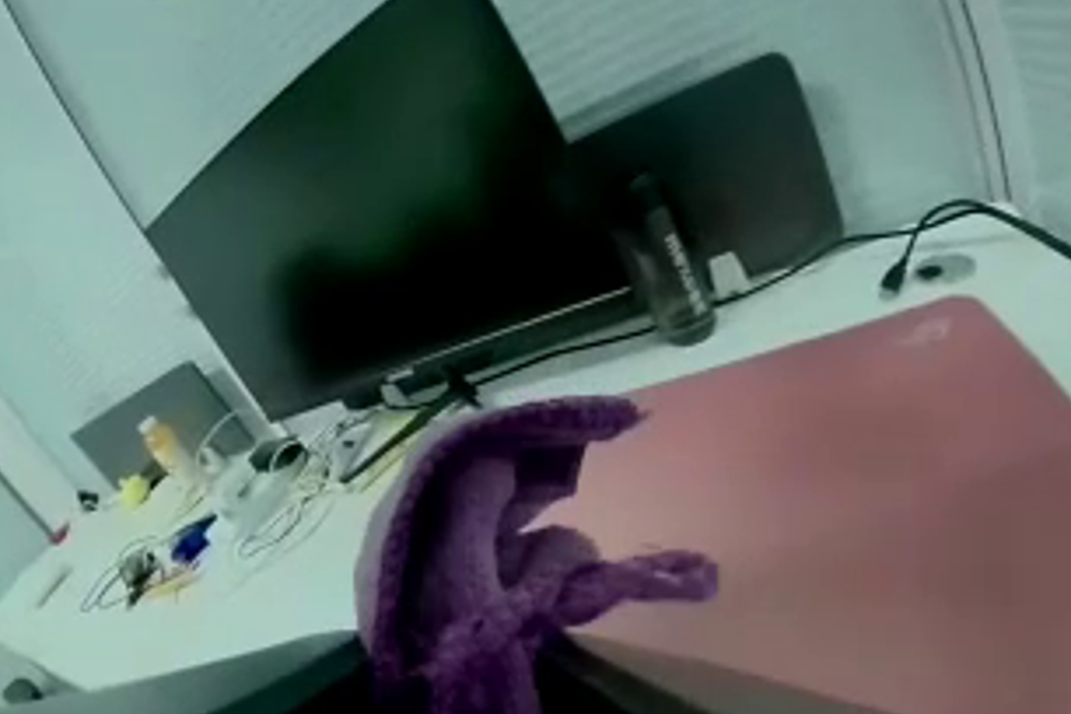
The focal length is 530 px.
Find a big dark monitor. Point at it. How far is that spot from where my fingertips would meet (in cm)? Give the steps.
Where the fingertips would meet: pixel (435, 629), depth ≈ 10.7 cm
Big dark monitor: pixel (383, 218), depth ≈ 55.1 cm
Forward = object depth - fingertip depth = 55.1 - 10.7 = 44.4 cm
Right of the fingertips ≈ -8.4 cm
Down from the fingertips ≈ -22.8 cm
Distance = √(forward² + right² + down²) = √(44.4² + (-8.4)² + (-22.8)²) = 50.6 cm
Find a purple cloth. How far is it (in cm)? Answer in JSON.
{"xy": [460, 593], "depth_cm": 8.1}
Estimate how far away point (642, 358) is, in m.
0.617
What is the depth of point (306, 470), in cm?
80.7
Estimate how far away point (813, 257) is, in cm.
55.9
